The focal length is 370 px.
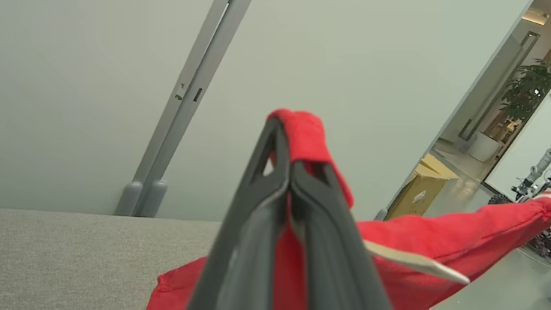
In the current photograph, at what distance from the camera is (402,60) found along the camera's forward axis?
3.132 ft

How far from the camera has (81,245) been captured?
442 millimetres

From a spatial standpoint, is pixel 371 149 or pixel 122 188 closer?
pixel 122 188

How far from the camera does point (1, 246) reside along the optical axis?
1.275 feet

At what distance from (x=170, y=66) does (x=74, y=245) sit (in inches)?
12.40

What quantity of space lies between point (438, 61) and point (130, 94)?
842mm

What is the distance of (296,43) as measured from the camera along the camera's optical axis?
760 millimetres

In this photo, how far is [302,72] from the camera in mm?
821

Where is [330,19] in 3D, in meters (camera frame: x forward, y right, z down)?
(0.768, 0.119, -0.293)

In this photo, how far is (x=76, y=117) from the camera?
591 millimetres

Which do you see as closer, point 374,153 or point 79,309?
point 79,309

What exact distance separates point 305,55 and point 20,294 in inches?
25.19

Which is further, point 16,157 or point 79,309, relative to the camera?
point 16,157

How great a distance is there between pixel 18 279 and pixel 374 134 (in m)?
0.923

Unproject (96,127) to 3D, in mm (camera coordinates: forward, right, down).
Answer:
(616, -301, -46)

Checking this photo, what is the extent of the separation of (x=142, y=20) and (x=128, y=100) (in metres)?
0.139

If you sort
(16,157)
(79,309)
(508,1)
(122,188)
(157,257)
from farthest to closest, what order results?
(508,1)
(122,188)
(16,157)
(157,257)
(79,309)

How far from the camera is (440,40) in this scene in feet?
3.215

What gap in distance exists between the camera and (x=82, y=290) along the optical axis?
15.58 inches

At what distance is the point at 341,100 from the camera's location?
36.85 inches

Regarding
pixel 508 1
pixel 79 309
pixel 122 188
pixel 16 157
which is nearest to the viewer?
pixel 79 309

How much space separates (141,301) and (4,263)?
0.466 feet

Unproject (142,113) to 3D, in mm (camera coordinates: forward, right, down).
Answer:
(641, -234, -73)
